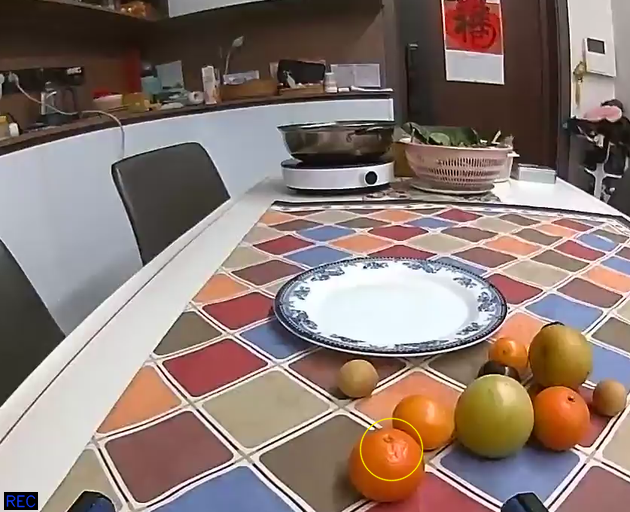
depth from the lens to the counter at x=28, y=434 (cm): 28.2
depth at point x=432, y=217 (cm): 76.0
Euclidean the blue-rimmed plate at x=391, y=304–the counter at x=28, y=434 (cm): 34.1
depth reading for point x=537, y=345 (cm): 29.6
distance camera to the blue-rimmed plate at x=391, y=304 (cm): 44.1
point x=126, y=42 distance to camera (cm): 209.6
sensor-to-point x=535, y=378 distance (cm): 31.1
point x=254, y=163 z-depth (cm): 216.1
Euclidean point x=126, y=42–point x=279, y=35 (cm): 77.9
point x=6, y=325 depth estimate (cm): 69.0
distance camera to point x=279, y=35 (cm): 220.6
